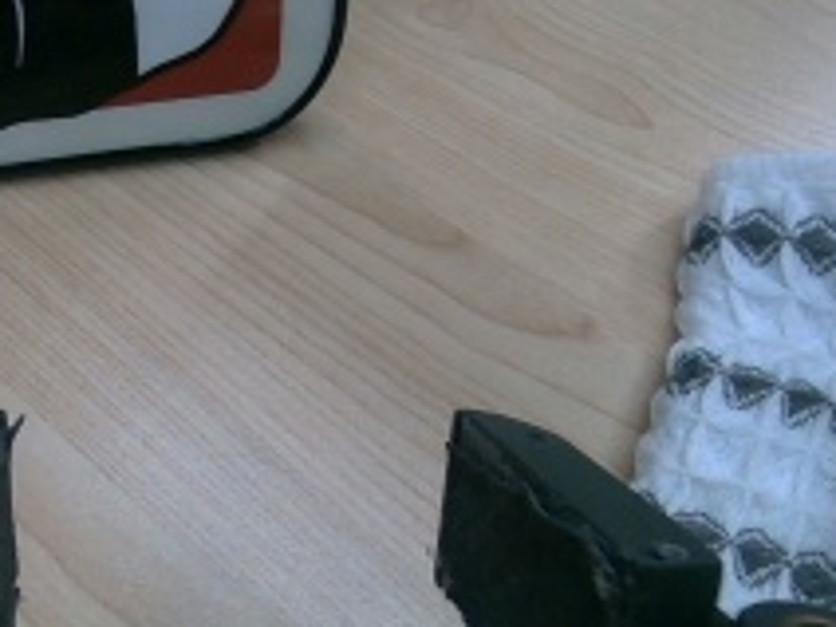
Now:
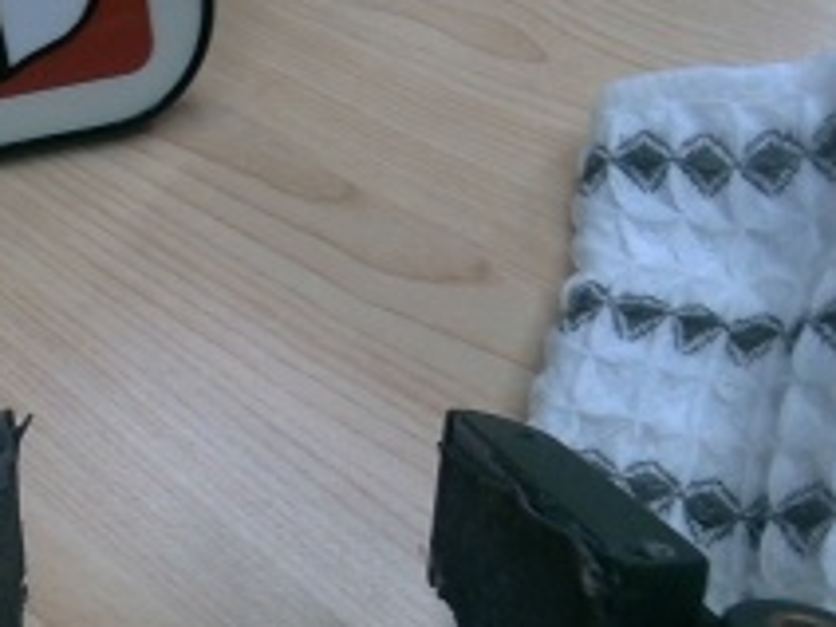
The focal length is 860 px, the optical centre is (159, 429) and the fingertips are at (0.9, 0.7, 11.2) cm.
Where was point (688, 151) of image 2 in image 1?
[801, 231]
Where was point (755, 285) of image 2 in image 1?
out of view
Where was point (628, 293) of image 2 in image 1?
[738, 363]
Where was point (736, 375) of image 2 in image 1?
out of view
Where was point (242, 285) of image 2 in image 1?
[350, 321]
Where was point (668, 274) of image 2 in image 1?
[774, 347]
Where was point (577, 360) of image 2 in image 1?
[688, 425]
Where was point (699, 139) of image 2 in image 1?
[813, 221]
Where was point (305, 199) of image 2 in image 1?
[413, 240]
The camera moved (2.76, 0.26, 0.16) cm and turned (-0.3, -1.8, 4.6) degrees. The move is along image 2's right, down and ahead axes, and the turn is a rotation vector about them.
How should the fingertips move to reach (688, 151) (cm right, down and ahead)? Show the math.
Match in image 1: (801, 231)
Lens distortion: small
Corrected for the turn = (801, 231) rotated by (0.3, 1.8, -4.6) degrees = (826, 168)
Shift in x = 826 − 688 = 138 px
Pixels from centre = 826 − 159 = 667 px
Depth = (focal length × move right − pixels from centre × move ahead) ÷ shift = (860 × 2.76 − 667 × 0.16) ÷ 138 = (2373.6 − 106.72) ÷ 138 = 2266.88 ÷ 138 = 16.4 cm
Right of the camera = (x − centre x) × depth ÷ focal length = (688 − 159) × 16.4 ÷ 860 = 10.1 cm
Down from the camera = (y − centre y) × depth ÷ focal length = (151 − 429) × 16.4 ÷ 860 = -5.3 cm
From the fingertips = (right, down, depth) − fingertips = (10.1, -5.3, 16.4) − (0.9, 0.7, 11.2) = (9.2, -6.0, 5.2) cm
Would closing now pinch that exact spot? no
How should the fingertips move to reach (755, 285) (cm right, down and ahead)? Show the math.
Match in image 1: out of view, so can't triangulate
Depth ≈ 15.7 cm
Right of the camera = (x − centre x) × depth ÷ focal length = (755 − 159) × 15.7 ÷ 860 = 10.9 cm
Down from the camera = (y − centre y) × depth ÷ focal length = (285 − 429) × 15.7 ÷ 860 = -2.6 cm
From the fingertips = (right, down, depth) − fingertips = (10.9, -2.6, 15.7) − (0.9, 0.7, 11.2) = (10.0, -3.3, 4.5) cm
Would closing now pinch that exact spot? no
